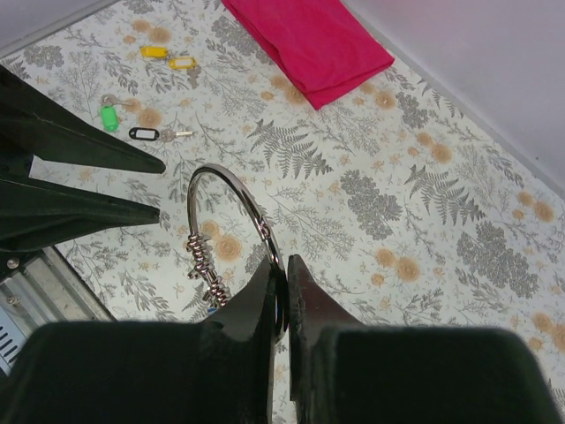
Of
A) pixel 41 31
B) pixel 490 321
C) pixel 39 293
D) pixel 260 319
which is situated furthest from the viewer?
pixel 41 31

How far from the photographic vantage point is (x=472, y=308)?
0.550 metres

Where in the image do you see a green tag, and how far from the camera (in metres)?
(109, 117), 0.566 metres

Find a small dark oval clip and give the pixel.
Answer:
(143, 132)

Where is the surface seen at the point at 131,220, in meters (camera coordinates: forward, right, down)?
(0.187, -0.084, 0.002)

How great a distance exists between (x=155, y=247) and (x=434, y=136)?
53.3cm

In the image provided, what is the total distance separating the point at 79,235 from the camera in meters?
0.199

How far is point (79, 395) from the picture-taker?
3.0 centimetres

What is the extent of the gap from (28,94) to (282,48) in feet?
1.818

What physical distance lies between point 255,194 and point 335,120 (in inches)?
8.25

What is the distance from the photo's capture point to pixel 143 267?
0.501m

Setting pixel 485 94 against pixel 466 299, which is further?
pixel 485 94

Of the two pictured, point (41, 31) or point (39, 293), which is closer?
point (39, 293)

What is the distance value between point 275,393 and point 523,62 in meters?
0.658

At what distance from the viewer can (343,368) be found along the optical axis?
32mm

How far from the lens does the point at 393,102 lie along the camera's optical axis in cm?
66.3

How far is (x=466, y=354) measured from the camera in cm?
3.2

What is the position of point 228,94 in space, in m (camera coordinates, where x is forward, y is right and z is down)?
(0.616, -0.103, -0.216)

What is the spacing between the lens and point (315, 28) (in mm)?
670
